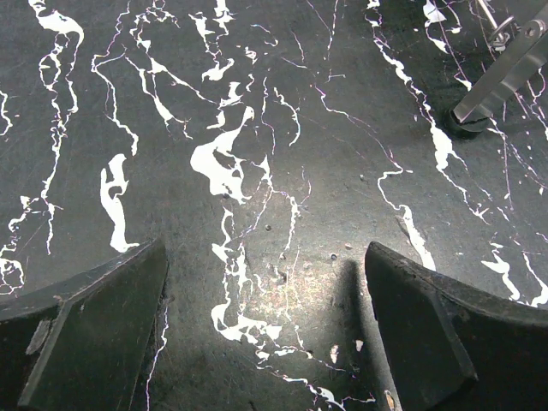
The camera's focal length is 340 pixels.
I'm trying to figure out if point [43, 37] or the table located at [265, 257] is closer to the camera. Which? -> That would be the table located at [265, 257].
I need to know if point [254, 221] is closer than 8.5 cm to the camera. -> nope
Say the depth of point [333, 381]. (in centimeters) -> The depth is 14.0 cm.
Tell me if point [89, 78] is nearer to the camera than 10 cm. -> nope
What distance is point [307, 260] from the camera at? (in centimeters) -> About 15.9 cm from the camera.
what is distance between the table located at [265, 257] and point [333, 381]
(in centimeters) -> I get 6.0 cm.
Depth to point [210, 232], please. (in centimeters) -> 16.1 cm from the camera.
